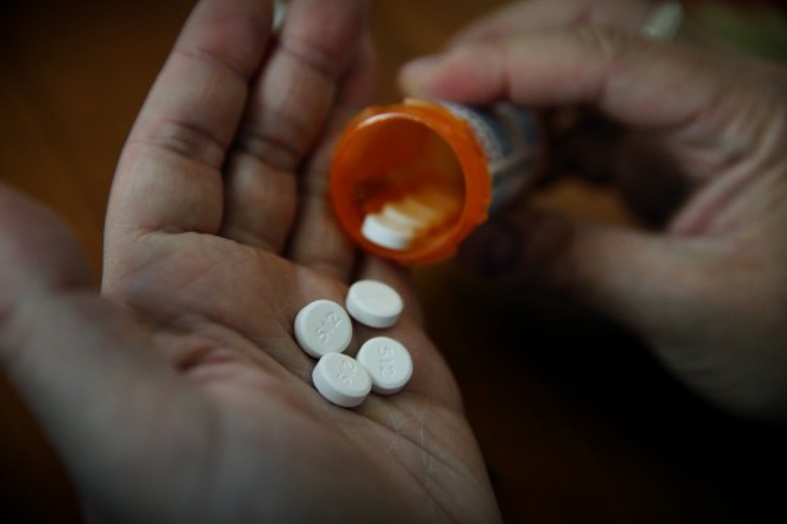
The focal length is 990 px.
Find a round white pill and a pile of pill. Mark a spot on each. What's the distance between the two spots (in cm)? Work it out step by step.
Round white pill: at (341, 380), depth: about 16.4 cm
Pile of pill: at (337, 337), depth: about 17.4 cm
Offset in the image plane: about 0.7 cm
Depth offset = 17.4 - 16.4 = 1.0 cm
Straight-line distance = sqrt(offset in the image plane^2 + depth offset^2) = sqrt(0.7^2 + 1.0^2) = 1.2 cm
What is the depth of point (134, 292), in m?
0.15
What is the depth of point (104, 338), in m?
0.14
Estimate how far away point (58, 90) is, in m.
0.22
